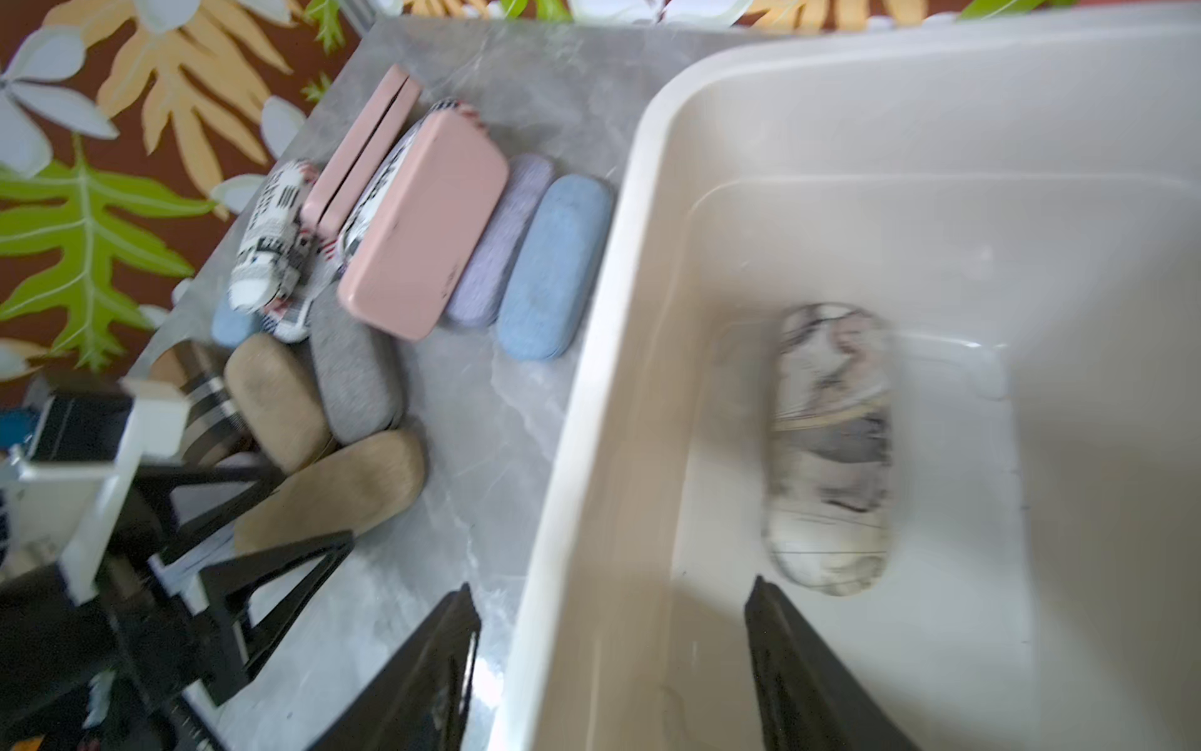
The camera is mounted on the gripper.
Prompt: What's your best estimate of how long the pink case at (444, 194) is? Measure in cm.
Response: 16.3 cm

Prompt: Quick one: the storage tub or the light blue case at (557, 264), which is farther out from the camera?
Response: The light blue case

